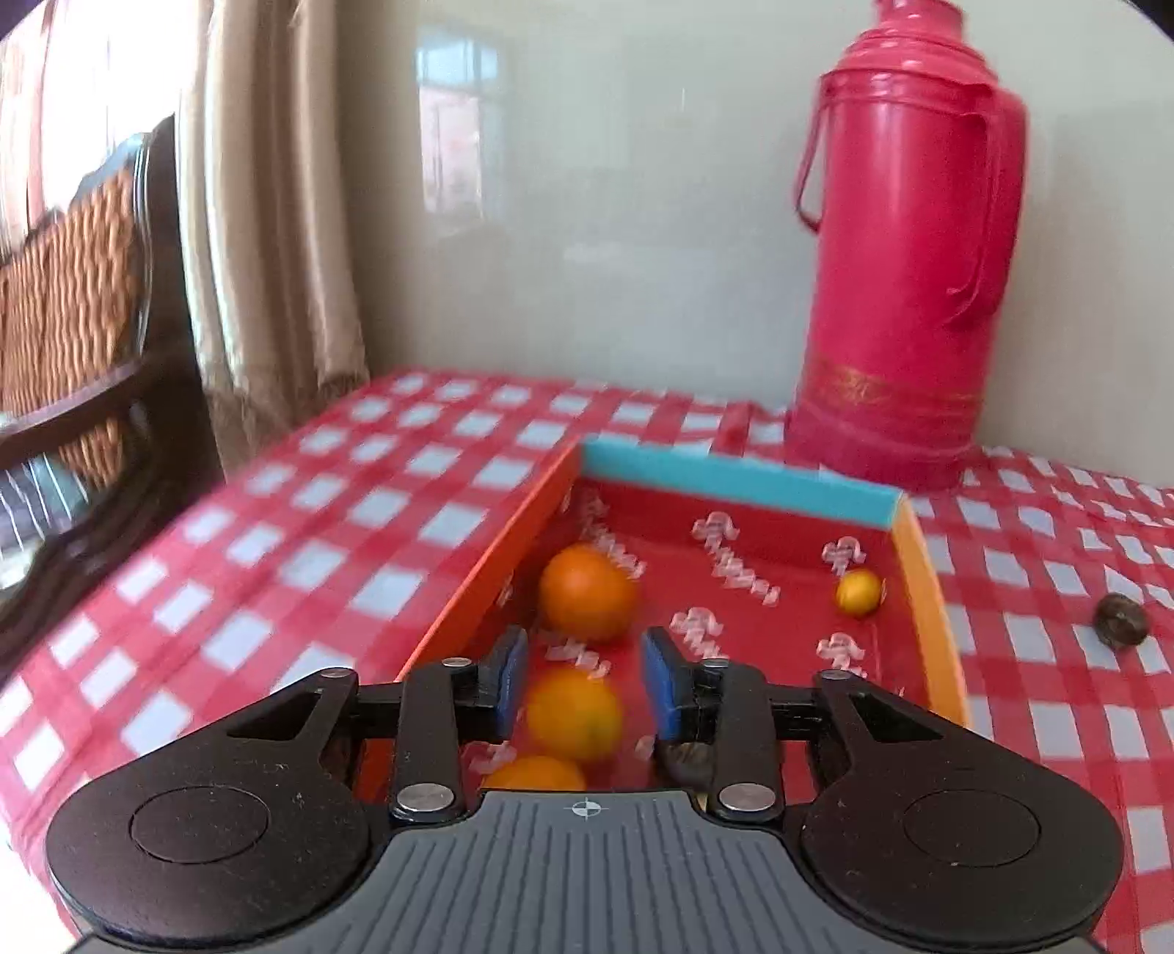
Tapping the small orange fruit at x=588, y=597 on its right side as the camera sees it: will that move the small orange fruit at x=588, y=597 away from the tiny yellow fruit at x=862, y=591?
yes

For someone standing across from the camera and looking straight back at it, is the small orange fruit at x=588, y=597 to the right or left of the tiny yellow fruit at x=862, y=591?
right

